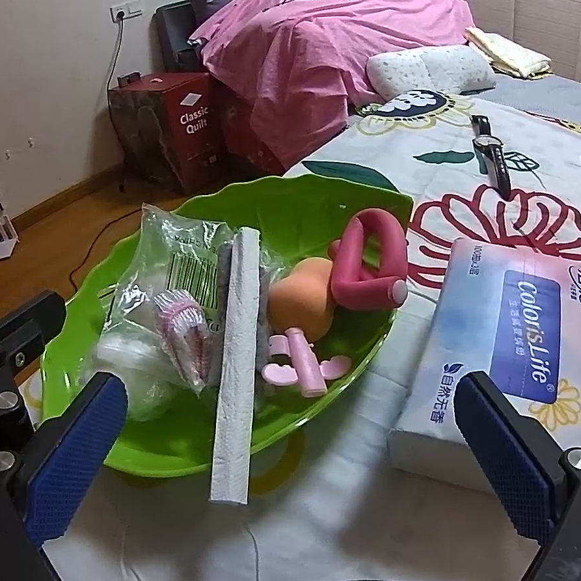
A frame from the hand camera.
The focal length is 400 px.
Consider two statements: the tissue pack is to the right of the pink looped toy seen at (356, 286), and the tissue pack is to the left of the pink looped toy. Which statement holds, the second claim or the first claim?
the first claim

Knock the pink looped toy into the tissue pack: which way does the tissue pack go on camera, right or left?
right

